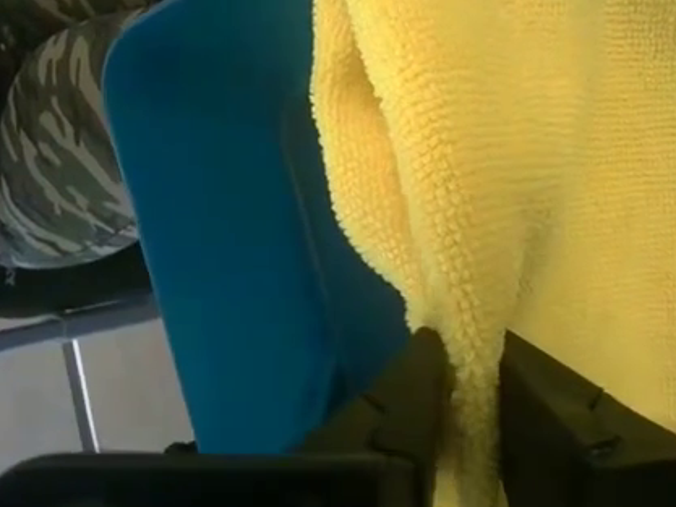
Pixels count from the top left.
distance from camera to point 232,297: 6.7 inches
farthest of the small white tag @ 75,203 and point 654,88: no small white tag visible
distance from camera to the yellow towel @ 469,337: 3.4 inches
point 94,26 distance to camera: 16.2 inches
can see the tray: yes
